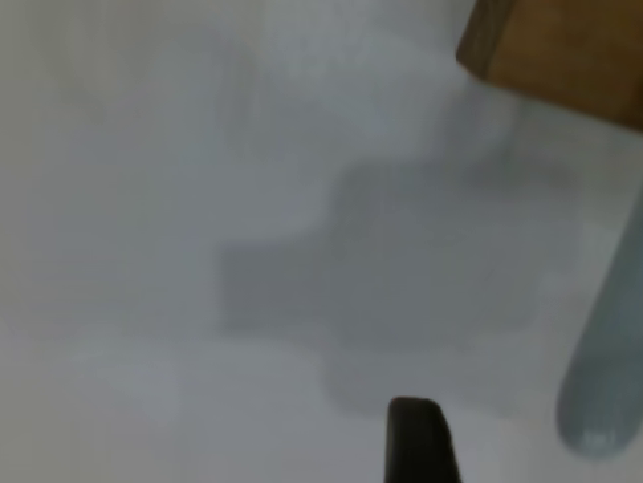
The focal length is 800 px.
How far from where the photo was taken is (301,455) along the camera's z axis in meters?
0.19

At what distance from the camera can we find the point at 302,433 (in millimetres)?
188

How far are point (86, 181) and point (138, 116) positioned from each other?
0.060 ft

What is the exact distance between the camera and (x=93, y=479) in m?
0.19

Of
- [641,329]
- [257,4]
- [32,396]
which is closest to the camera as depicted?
[641,329]

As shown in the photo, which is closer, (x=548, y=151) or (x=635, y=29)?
(x=635, y=29)

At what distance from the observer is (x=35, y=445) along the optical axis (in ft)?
0.62

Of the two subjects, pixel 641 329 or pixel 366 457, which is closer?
pixel 641 329

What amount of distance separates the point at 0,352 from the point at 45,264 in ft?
0.08

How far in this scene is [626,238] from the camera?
0.13m

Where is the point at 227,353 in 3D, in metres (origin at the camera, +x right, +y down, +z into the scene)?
(-0.021, 0.025, 0.182)

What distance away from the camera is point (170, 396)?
0.606 feet

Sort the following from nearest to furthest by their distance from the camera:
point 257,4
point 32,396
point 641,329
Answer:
point 641,329
point 257,4
point 32,396

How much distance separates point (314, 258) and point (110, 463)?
0.232 feet

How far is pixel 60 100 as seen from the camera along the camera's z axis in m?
0.17

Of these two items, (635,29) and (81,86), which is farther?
(81,86)

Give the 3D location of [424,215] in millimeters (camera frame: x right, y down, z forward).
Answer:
(22, -5, 172)

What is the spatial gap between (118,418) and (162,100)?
0.246 ft

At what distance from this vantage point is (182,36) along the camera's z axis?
161 millimetres

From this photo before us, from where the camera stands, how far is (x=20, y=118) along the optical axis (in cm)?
16.6

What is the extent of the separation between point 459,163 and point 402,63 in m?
0.02

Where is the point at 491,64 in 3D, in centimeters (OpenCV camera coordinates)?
(2.7, -2.8, 13.1)

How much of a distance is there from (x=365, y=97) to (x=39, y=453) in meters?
0.11
